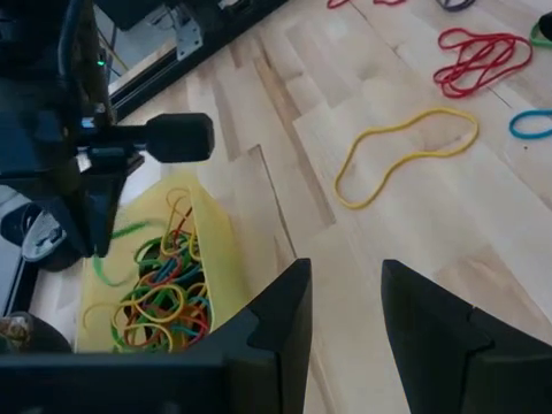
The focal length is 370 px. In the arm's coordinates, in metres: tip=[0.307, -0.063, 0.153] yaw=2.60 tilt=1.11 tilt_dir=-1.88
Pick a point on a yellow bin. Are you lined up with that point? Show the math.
Yellow bin: at (230, 297)
Going straight down, the gripper lands at: (446, 397)
Error right in the picture ≈ -0.132 m
Error up in the picture ≈ 0.074 m
Picture right, in the arm's axes = (cos(yaw), sin(yaw)) = (cos(2.60), sin(2.60)) = (-0.857, 0.516)
Picture up, in the arm's axes = (-sin(yaw), cos(yaw)) = (-0.516, -0.857)
Move = error right × picture right + error up × picture up = -0.132 × (-0.857, 0.516) + 0.074 × (-0.516, -0.857) = (0.075, -0.132) m
Goal = tip + move = (0.307, -0.063) + (0.075, -0.132) = (0.382, -0.195) m
Distance to move = √(0.075² + (-0.132)²) = 0.152 m
Lined up (within 0.02 m)? 0.152 ≥ 0.02, so no
